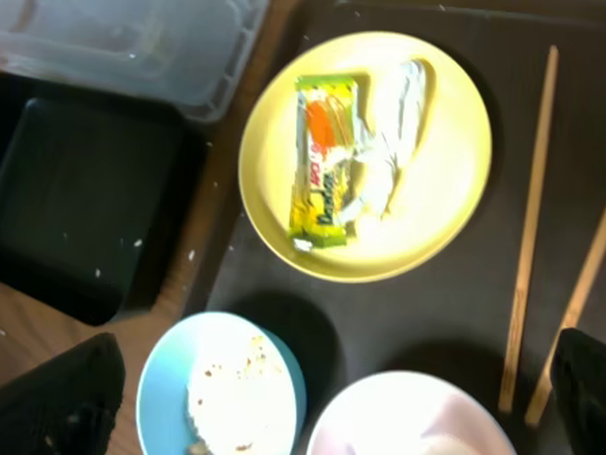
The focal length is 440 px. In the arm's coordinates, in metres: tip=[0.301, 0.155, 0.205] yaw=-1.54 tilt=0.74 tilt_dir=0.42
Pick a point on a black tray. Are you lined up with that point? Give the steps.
Black tray: pixel (421, 320)
Spot straight below the gripper: (436, 337)
Error right in the image ≈ -0.010 m
Error up in the image ≈ 0.011 m
Image right, in the arm's axes = (cos(yaw), sin(yaw)) = (cos(-1.54), sin(-1.54)) = (0.031, -1.000)
Image up, in the arm's axes = (-sin(yaw), cos(yaw)) = (1.000, 0.031)
Move = error right × image right + error up × image up = -0.010 × (0.031, -1.000) + 0.011 × (1.000, 0.031) = (0.011, 0.010) m
Target = tip + move = (0.301, 0.155) + (0.011, 0.010) = (0.312, 0.165) m
Distance to move = √(0.011² + 0.010²) = 0.015 m
Lined up (within 0.02 m)? 0.015 < 0.02, so yes
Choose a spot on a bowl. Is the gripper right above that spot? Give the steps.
Bowl: pixel (211, 335)
Spot straight below the gripper: (436, 337)
Error right in the image ≈ -0.156 m
Error up in the image ≈ 0.000 m
Image right, in the arm's axes = (cos(yaw), sin(yaw)) = (cos(-1.54), sin(-1.54)) = (0.031, -1.000)
Image up, in the arm's axes = (-sin(yaw), cos(yaw)) = (1.000, 0.031)
Move = error right × image right + error up × image up = -0.156 × (0.031, -1.000) + 0.000 × (1.000, 0.031) = (-0.005, 0.156) m
Target = tip + move = (0.301, 0.155) + (-0.005, 0.156) = (0.296, 0.311) m
Distance to move = √((-0.005)² + 0.156²) = 0.156 m
Lined up (within 0.02 m)? 0.156 ≥ 0.02, so no
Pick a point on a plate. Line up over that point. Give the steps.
Plate: pixel (443, 179)
Spot straight below the gripper: (436, 337)
Error right in the image ≈ 0.010 m
Error up in the image ≈ 0.106 m
Image right, in the arm's axes = (cos(yaw), sin(yaw)) = (cos(-1.54), sin(-1.54)) = (0.031, -1.000)
Image up, in the arm's axes = (-sin(yaw), cos(yaw)) = (1.000, 0.031)
Move = error right × image right + error up × image up = 0.010 × (0.031, -1.000) + 0.106 × (1.000, 0.031) = (0.106, -0.007) m
Target = tip + move = (0.301, 0.155) + (0.106, -0.007) = (0.407, 0.148) m
Distance to move = √(0.106² + (-0.007)²) = 0.106 m
Lined up before the move (within 0.02 m)? 0.106 ≥ 0.02, so no
